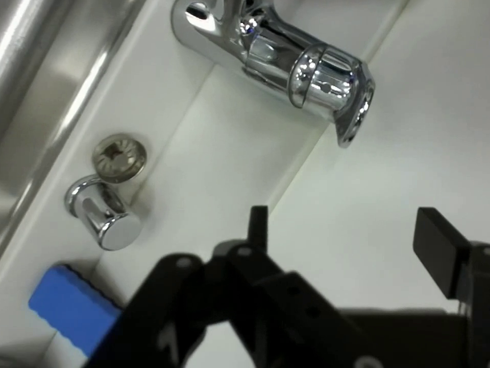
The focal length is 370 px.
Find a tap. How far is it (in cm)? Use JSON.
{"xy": [324, 76], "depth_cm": 26.4}
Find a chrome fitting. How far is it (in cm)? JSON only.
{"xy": [104, 215], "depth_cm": 35.3}
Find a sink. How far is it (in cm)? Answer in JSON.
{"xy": [20, 128], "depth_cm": 38.6}
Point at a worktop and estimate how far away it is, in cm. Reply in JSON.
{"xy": [160, 89], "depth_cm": 38.0}
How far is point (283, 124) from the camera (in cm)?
36.9
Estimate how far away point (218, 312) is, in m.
0.12
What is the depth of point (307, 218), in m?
0.35
